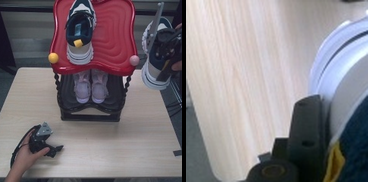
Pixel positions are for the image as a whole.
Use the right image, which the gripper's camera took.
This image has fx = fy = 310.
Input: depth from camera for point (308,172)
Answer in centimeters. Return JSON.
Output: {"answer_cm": 7.9}
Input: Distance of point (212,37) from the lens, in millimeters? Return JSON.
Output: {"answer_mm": 450}
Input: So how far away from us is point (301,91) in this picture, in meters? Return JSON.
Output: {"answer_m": 0.468}
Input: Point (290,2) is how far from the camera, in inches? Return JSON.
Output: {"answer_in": 17.2}
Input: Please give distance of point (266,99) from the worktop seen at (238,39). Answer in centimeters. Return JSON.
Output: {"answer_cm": 9.6}
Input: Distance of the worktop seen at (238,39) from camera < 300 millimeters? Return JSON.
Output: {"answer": false}
